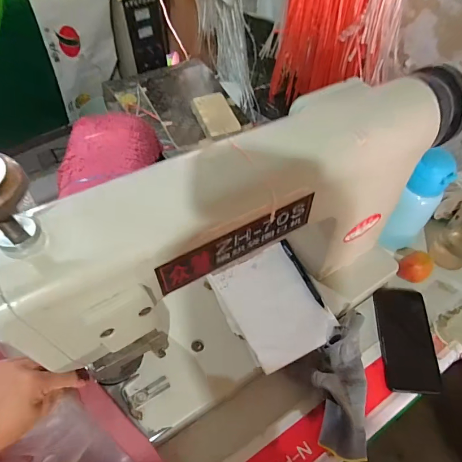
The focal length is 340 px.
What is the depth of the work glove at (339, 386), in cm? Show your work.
Opposite edges: (348, 311), (357, 461)
Real size ≈ 20.4 cm
Apparent size = √((357 - 348)² + (461 - 311)²) = 150 px
Depth = focal length × real size / apparent size = 340 × 20.4 / 150 = 46.2 cm
